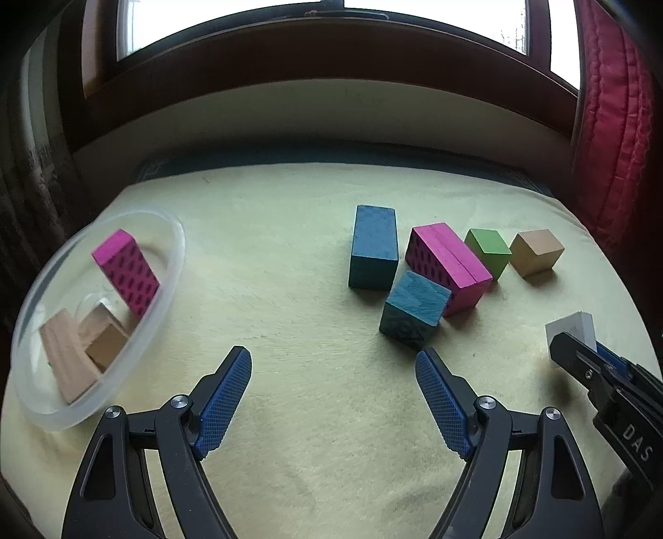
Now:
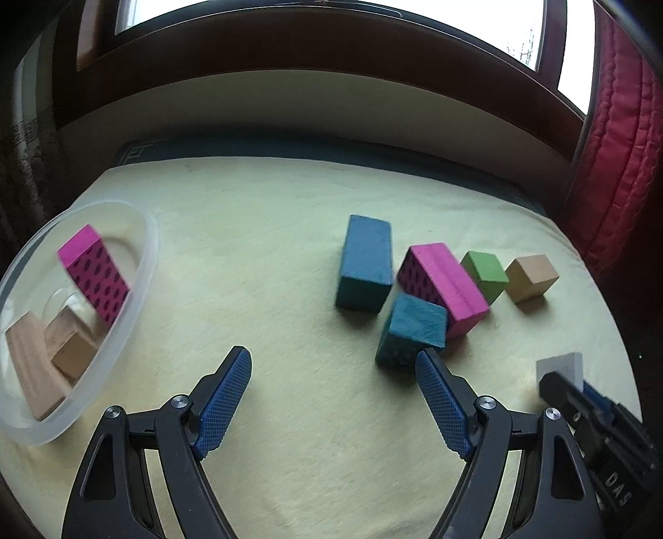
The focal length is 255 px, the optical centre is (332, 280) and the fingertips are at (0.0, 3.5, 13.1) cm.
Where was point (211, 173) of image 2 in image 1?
[226, 183]
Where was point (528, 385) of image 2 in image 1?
[541, 353]
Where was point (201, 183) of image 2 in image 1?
[219, 192]
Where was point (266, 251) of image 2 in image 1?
[284, 245]
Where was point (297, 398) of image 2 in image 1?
[316, 369]
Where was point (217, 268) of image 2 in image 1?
[240, 263]
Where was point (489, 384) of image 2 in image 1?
[499, 352]
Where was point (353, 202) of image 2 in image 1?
[361, 197]
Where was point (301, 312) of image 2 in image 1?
[318, 294]
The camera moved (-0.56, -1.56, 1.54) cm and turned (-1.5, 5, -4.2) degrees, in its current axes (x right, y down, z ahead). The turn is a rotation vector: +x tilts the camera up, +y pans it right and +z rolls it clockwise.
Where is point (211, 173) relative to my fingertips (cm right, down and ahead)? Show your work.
Same point in image 1: (226, 183)
Lens distortion: too large to triangulate
Depth ≈ 24.9 cm
Right of the camera ≈ -13.9 cm
Down from the camera ≈ -12.2 cm
Offset = (right, down, depth) - fingertips = (-13.9, -12.2, 24.9) - (0.0, 3.5, 13.1) = (-13.9, -15.7, 11.8) cm
If I closed now, would that point be between the fingertips? no
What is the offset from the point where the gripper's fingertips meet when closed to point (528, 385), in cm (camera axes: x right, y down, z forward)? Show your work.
Same point in image 1: (541, 353)
Lens distortion: too large to triangulate
Depth ≈ 12.8 cm
Right of the camera ≈ 13.8 cm
Down from the camera ≈ 7.4 cm
Offset = (right, down, depth) - fingertips = (13.8, 7.4, 12.8) - (0.0, 3.5, 13.1) = (13.8, 3.9, -0.3) cm
If I closed now, would that point be between the fingertips? no
